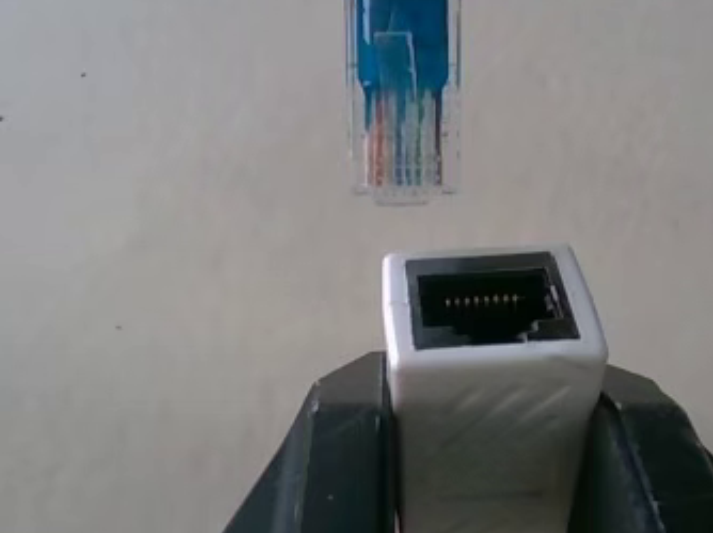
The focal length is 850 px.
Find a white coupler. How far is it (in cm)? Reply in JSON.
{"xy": [492, 399], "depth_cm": 8.0}
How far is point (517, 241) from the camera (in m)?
0.136
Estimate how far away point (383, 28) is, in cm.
8.2
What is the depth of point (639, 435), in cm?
7.5
